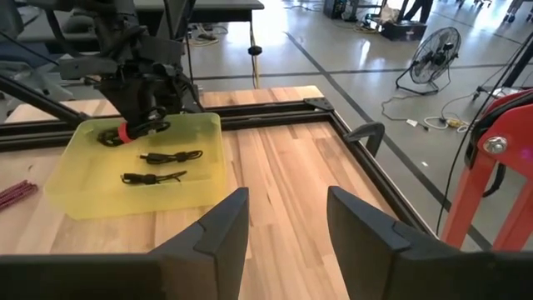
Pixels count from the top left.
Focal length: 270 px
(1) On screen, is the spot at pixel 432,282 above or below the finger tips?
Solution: below
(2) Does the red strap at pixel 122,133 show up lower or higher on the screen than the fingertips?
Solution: higher
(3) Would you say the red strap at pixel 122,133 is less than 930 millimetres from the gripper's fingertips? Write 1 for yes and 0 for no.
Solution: 1
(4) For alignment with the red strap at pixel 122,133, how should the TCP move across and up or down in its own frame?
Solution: left by 237 millimetres, then down by 68 millimetres
